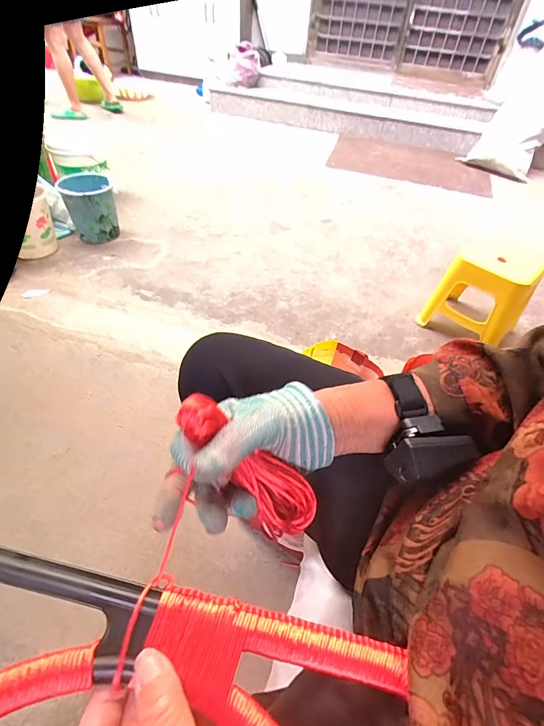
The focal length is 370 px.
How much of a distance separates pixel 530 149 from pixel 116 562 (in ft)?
8.92

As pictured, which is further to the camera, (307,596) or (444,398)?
(307,596)

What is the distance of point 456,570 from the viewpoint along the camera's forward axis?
194 mm

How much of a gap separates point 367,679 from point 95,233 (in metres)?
1.74

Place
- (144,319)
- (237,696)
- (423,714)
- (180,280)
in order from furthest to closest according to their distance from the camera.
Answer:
(180,280)
(144,319)
(237,696)
(423,714)

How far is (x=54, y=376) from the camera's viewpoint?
1030mm

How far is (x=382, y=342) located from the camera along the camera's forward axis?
1.28 m

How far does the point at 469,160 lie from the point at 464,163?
0.04 metres

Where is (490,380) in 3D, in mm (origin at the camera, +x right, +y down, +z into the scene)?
(187, 15, 313)

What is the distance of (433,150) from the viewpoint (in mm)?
2346

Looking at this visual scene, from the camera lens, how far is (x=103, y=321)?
123.5 centimetres

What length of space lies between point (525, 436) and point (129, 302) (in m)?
1.32

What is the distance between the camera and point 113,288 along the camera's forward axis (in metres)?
1.38

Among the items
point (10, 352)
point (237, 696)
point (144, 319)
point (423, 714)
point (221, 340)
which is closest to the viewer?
point (423, 714)

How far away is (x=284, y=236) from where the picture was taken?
1.74 m

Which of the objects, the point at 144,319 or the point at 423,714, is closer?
the point at 423,714

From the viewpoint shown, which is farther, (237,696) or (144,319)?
(144,319)

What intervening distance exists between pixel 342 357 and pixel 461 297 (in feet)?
2.85

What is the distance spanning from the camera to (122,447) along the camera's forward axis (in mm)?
881

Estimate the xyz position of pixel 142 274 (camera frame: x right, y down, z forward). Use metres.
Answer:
(-0.516, -0.352, 1.452)

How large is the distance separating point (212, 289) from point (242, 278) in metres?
0.15

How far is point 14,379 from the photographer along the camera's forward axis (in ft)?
3.32

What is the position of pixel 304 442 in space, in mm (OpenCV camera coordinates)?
(25, 60, 272)
